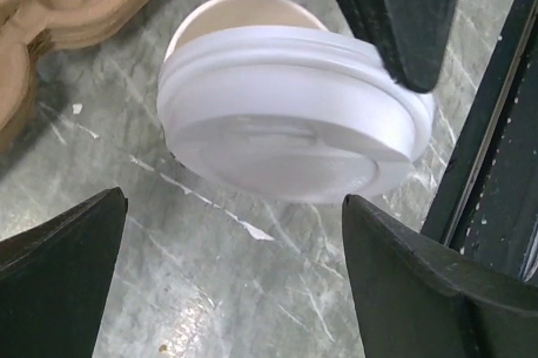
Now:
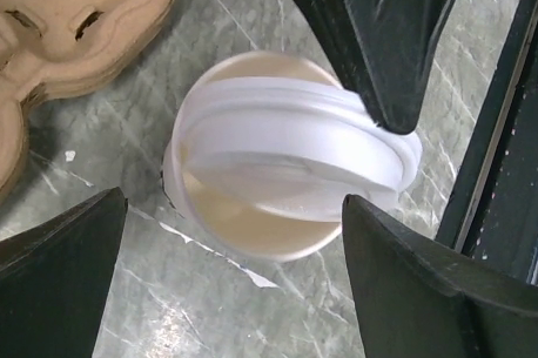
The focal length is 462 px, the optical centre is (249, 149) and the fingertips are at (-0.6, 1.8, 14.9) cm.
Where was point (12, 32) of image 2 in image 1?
out of view
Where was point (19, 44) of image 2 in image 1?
out of view
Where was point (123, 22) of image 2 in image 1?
out of view
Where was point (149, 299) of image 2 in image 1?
[150, 244]
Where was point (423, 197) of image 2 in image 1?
[422, 160]
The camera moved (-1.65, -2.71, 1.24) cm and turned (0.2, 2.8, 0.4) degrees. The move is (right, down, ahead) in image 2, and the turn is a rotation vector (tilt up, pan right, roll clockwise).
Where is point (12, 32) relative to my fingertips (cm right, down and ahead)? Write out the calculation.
Same point in image 1: out of view, so can't triangulate
Estimated depth ~ 20.0 cm
Right of the camera ~ -10.4 cm
Down from the camera ~ -5.2 cm
Offset = (right, down, depth) - fingertips = (-10.4, -5.2, 20.0) - (-0.6, 1.8, 14.9) = (-9.8, -7.0, 5.1) cm
Would the fingertips close on that exact spot? no
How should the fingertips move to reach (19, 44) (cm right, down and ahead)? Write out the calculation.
Same point in image 1: out of view, so can't triangulate
Estimated depth ~ 20.2 cm
Right of the camera ~ -10.2 cm
Down from the camera ~ -4.7 cm
Offset = (right, down, depth) - fingertips = (-10.2, -4.7, 20.2) - (-0.6, 1.8, 14.9) = (-9.6, -6.5, 5.3) cm
Would the fingertips close on that exact spot? no
